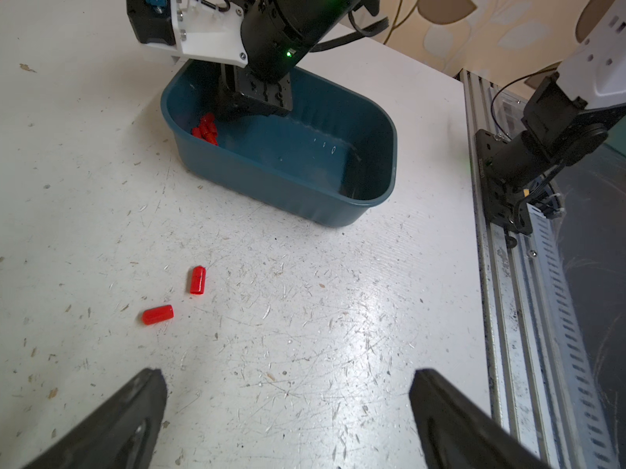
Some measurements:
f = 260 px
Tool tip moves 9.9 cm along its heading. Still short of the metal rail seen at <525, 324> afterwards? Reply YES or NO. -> YES
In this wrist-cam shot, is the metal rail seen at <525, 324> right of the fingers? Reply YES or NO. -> YES
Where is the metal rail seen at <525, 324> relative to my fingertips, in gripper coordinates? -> right 27.7 cm, down 14.3 cm and forward 16.6 cm
